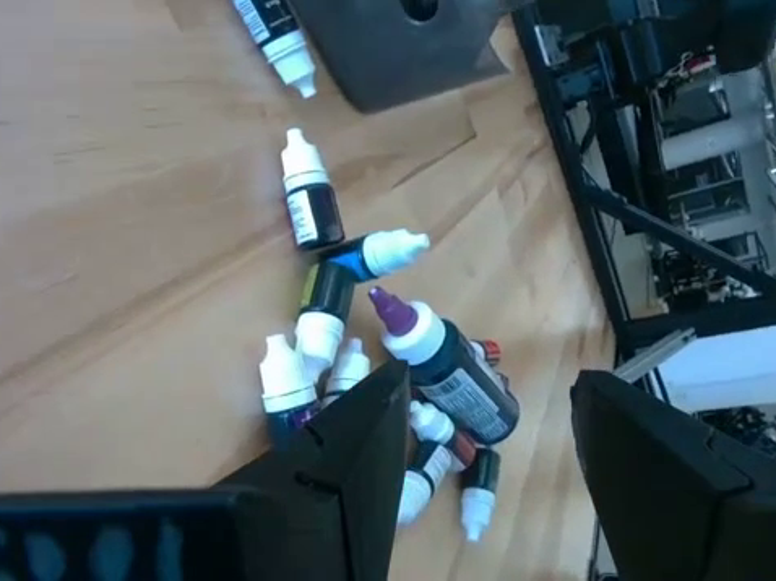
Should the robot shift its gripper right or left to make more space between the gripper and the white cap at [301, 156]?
Right.

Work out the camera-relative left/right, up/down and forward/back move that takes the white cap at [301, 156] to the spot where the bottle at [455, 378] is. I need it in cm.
5.2 centimeters right; 8.0 centimeters down; 3.3 centimeters forward.

